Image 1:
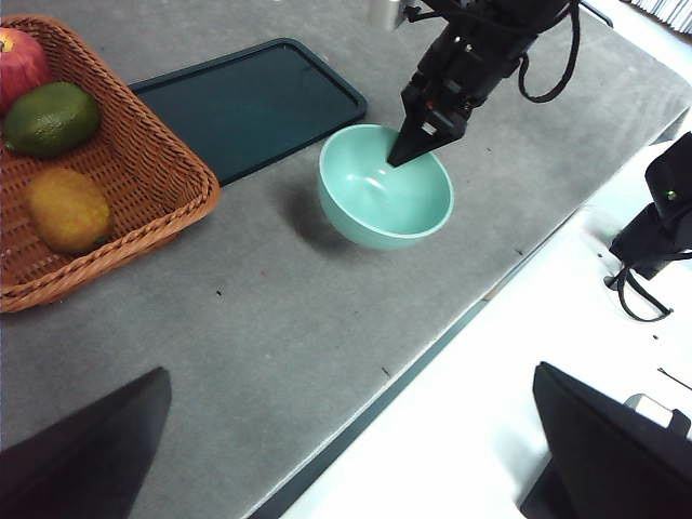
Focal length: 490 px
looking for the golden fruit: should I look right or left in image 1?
Left.
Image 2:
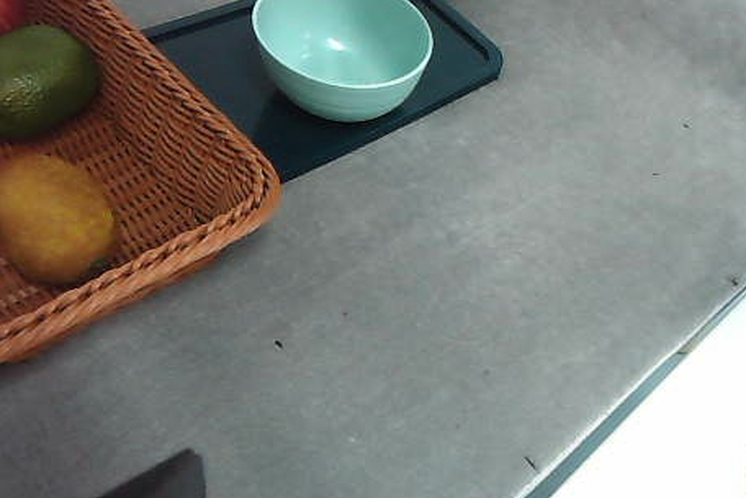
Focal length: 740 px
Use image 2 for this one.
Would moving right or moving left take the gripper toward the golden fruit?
Left.
